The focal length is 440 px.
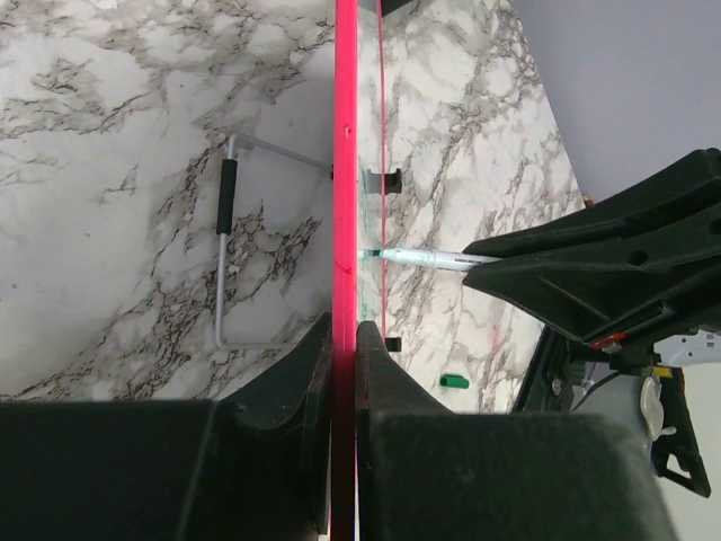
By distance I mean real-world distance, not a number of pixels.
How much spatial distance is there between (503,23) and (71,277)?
66.3cm

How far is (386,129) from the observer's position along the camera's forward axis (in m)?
0.444

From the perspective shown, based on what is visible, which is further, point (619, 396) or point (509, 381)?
point (619, 396)

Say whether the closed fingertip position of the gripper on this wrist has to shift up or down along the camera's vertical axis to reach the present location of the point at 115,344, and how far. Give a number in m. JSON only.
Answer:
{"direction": "down", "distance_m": 0.021}

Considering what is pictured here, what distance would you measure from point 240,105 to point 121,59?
82 mm

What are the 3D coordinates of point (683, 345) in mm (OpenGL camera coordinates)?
(427, -93, -583)

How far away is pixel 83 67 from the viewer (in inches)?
10.06

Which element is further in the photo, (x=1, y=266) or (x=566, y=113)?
(x=566, y=113)

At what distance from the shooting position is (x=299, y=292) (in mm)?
354

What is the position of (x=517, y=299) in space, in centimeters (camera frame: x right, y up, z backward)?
(8.3, -1.3, -23.7)

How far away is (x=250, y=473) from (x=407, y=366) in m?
0.412

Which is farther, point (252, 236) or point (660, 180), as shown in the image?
point (252, 236)

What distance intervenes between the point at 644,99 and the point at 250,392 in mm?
837

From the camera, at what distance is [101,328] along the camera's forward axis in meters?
0.253

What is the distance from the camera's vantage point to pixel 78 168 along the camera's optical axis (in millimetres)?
250

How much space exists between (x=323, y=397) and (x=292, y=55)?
352mm

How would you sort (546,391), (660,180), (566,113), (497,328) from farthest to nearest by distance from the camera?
(566,113) → (546,391) → (497,328) → (660,180)

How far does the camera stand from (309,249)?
0.363 meters

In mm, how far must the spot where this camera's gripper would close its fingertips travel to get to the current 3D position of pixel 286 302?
202

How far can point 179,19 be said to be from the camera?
29.8cm

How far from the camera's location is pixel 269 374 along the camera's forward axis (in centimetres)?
9.4

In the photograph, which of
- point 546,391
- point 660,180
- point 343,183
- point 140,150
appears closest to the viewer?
point 343,183

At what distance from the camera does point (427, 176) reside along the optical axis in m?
0.487

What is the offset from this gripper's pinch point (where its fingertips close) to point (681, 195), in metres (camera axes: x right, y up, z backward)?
(0.153, 0.056, -0.052)

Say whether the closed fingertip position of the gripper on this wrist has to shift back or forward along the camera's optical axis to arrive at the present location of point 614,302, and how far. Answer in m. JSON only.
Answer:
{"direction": "forward", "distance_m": 0.077}

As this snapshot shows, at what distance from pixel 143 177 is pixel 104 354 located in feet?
0.361

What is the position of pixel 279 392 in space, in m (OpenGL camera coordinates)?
(-0.016, -0.022, -0.084)
